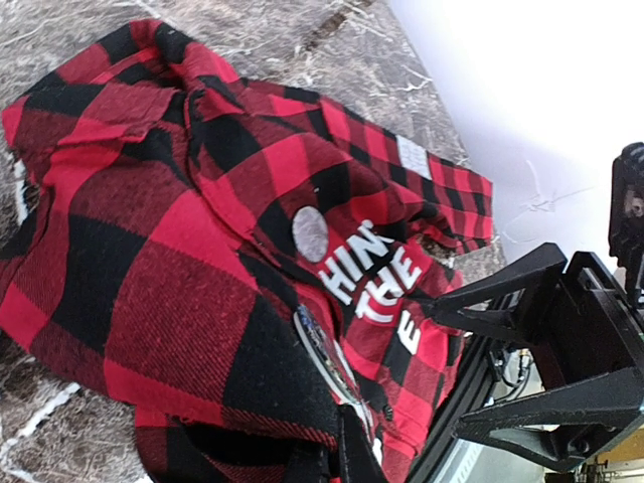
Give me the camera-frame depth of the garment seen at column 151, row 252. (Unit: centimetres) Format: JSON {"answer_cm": 9.9}
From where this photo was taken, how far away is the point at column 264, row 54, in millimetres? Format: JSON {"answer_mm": 308}
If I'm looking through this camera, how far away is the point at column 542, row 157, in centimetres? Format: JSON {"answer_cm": 57.4}
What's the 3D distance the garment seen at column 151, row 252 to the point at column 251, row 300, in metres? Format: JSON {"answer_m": 0.036}
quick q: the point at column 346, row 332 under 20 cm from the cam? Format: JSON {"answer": false}
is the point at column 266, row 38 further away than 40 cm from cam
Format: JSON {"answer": false}
